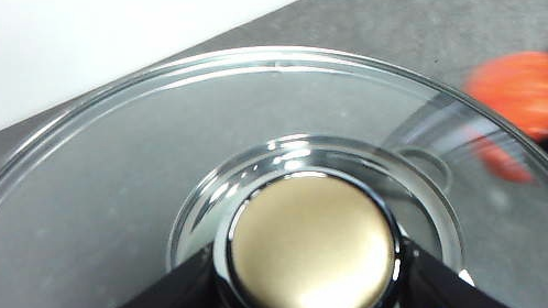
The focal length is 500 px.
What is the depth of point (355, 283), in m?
0.102
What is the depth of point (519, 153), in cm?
21.3
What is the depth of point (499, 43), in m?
0.820
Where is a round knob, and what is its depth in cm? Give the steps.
Pixel: (313, 243)
Edges: (255, 193), (370, 307)
Span in the image = √((370 − 255)² + (307 − 193)²) = 162 px
Real span ≈ 3.7 cm
Depth = focal length × real span / span in the image = 500 × 3.7 / 162 = 11.4 cm
